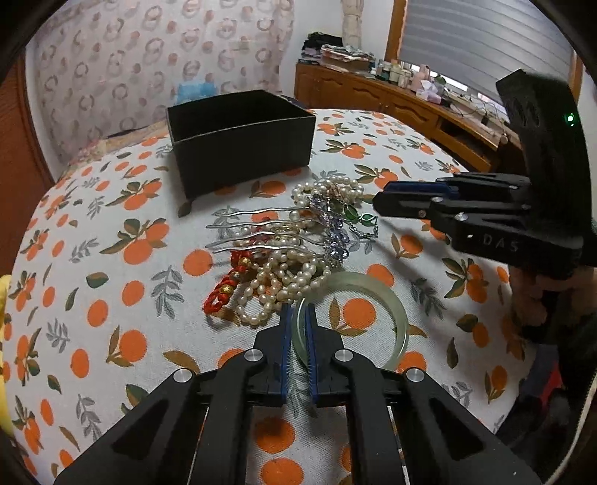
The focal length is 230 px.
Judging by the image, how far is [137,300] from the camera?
0.123m

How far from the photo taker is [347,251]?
0.531 feet

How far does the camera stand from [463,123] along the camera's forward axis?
0.855 metres

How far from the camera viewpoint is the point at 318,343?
8.8 cm

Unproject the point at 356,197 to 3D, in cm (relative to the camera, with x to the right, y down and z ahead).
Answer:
(5.1, -5.0, 19.5)

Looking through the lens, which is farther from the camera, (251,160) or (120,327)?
(251,160)

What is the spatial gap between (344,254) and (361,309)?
0.122ft

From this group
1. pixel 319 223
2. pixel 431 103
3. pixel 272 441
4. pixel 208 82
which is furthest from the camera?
pixel 208 82

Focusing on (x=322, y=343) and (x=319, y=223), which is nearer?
(x=322, y=343)

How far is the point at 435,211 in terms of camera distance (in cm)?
11.7

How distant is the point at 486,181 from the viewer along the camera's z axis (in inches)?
5.09

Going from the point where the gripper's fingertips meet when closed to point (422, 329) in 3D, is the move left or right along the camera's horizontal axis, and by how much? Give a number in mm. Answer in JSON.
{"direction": "right", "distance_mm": 83}

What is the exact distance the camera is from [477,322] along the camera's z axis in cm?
13.6

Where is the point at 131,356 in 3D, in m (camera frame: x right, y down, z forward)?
(-0.101, 0.062, 0.101)

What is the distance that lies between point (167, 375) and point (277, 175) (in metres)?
0.191

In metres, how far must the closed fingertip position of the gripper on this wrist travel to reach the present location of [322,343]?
0.044

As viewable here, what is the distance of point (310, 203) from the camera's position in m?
0.170

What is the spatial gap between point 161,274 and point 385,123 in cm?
43.6

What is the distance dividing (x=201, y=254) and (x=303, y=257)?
71mm

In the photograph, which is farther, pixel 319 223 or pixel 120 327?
pixel 319 223

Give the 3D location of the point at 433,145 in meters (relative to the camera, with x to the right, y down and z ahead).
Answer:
(0.253, -0.204, 0.341)

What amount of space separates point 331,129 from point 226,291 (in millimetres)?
289

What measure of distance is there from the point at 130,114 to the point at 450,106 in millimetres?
2458

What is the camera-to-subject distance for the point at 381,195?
0.501ft

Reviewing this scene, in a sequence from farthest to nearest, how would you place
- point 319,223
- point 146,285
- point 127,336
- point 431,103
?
1. point 431,103
2. point 319,223
3. point 146,285
4. point 127,336

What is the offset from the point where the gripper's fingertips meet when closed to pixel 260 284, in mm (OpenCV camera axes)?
(-23, -16, 8)

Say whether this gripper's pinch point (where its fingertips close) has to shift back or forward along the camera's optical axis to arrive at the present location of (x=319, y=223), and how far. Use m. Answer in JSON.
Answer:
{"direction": "forward", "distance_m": 0.046}
